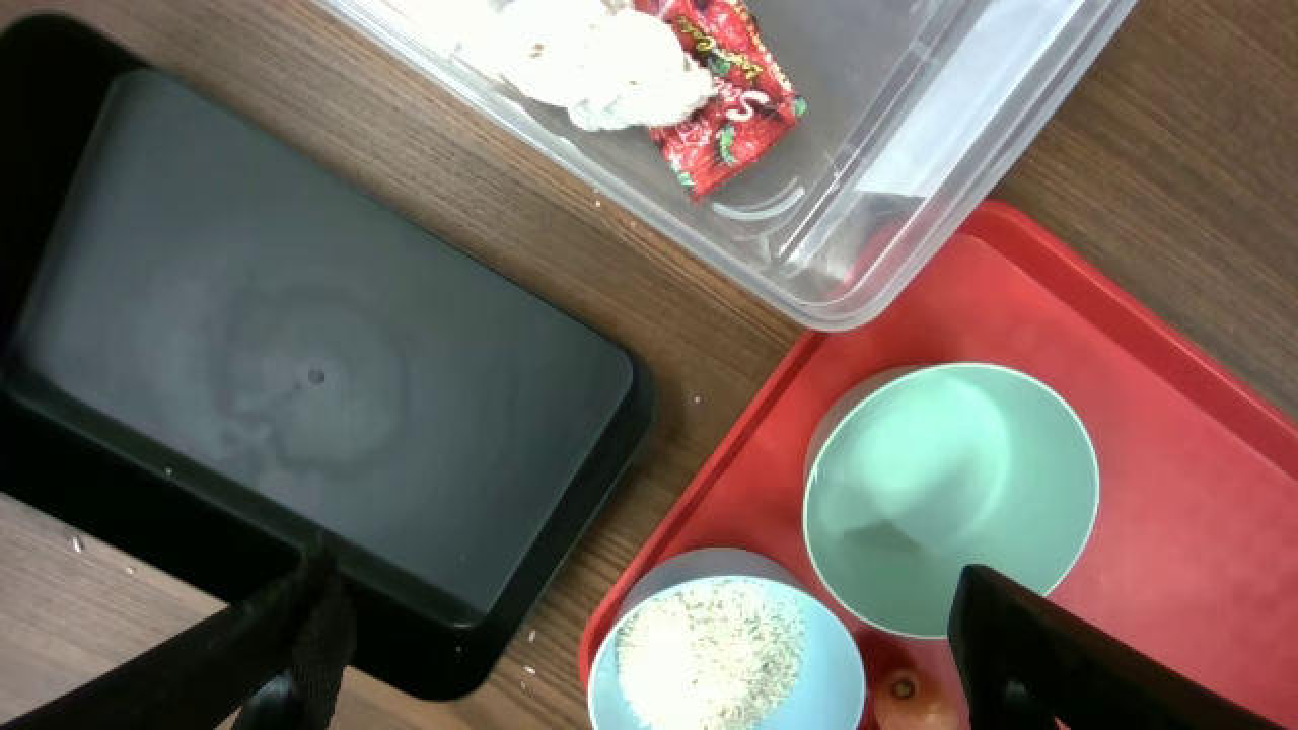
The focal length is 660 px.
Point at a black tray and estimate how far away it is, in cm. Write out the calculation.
Pixel: (286, 378)
Edges: (134, 555), (350, 190)
Size in pixels = sqrt((350 - 134)^2 + (555 - 190)^2) = 424 px
True size: about 18.1 cm
Distance = focal length * true size / size in pixels = 660 * 18.1 / 424 = 28.2 cm
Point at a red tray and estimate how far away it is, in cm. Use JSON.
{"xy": [1183, 580], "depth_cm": 32.6}
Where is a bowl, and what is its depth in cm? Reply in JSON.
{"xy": [954, 469], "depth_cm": 30.9}
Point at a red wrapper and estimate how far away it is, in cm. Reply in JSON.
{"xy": [741, 122], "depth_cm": 25.3}
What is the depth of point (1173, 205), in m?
0.29
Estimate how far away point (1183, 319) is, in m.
0.30
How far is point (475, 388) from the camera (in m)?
0.30
